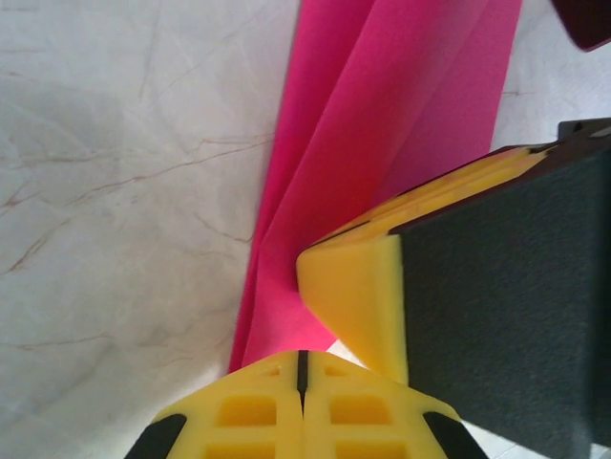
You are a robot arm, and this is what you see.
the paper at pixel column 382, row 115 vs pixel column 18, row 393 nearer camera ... pixel column 18, row 393
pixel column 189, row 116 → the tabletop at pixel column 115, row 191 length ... 2.3 centimetres
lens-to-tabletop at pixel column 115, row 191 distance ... 7.8 centimetres
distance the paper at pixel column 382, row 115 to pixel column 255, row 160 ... 4.3 centimetres
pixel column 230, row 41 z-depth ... 8.6 centimetres
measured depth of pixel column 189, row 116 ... 8.4 centimetres
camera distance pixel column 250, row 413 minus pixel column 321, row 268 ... -2.2 centimetres
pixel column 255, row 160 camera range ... 9.5 centimetres
